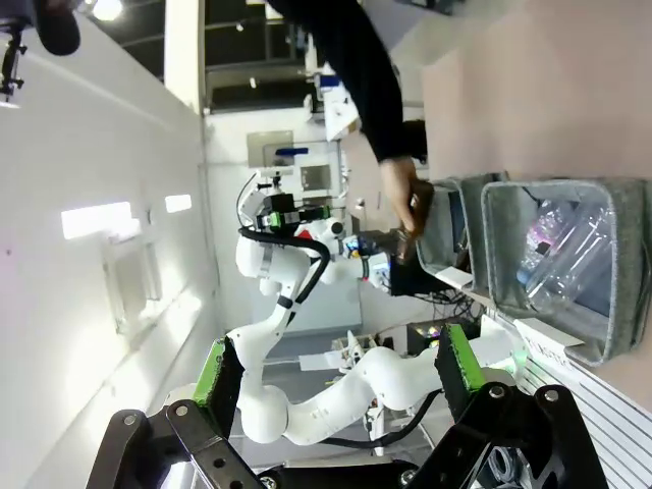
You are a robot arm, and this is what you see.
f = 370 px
Depth reading at the spot at pixel column 55, row 132? Answer in cm. Answer in a sentence.
=> The camera is separated from the spot at pixel column 55, row 132 by 174 cm.
What distance separates the spot at pixel column 243, row 148 from the spot at pixel column 94, row 41? Answer in cm. Answer in a sentence.
=> The vector from the spot at pixel column 243, row 148 to the spot at pixel column 94, row 41 has a length of 347 cm.
the depth at the spot at pixel column 169, row 359? Answer in cm. Answer in a sentence.
=> The z-distance from the camera to the spot at pixel column 169, row 359 is 327 cm.
How far does the spot at pixel column 182, row 318 sit from the spot at pixel column 154, row 52? Answer in cm. Answer in a sentence.
=> The actual distance between the spot at pixel column 154, row 52 and the spot at pixel column 182, row 318 is close to 358 cm.
Along the camera's optical axis, how much farther is the spot at pixel column 94, row 41 than the spot at pixel column 597, row 122? Answer in cm. Answer in a sentence.
=> The spot at pixel column 94, row 41 is more remote from the camera than the spot at pixel column 597, row 122 by 166 cm.
I'd like the distance from the camera to the spot at pixel column 243, row 148. Answer in cm. Answer in a sentence.
=> The spot at pixel column 243, row 148 lies at roughly 550 cm from the camera.
please estimate depth for the spot at pixel column 154, row 52
Answer in cm. Answer in a sentence.
=> The spot at pixel column 154, row 52 has a depth from the camera of 422 cm.
how far the spot at pixel column 169, row 359 from the spot at pixel column 55, row 132
Answer in cm. Answer in a sentence.
=> Measured point to point, the spot at pixel column 169, row 359 and the spot at pixel column 55, row 132 are 234 cm apart.
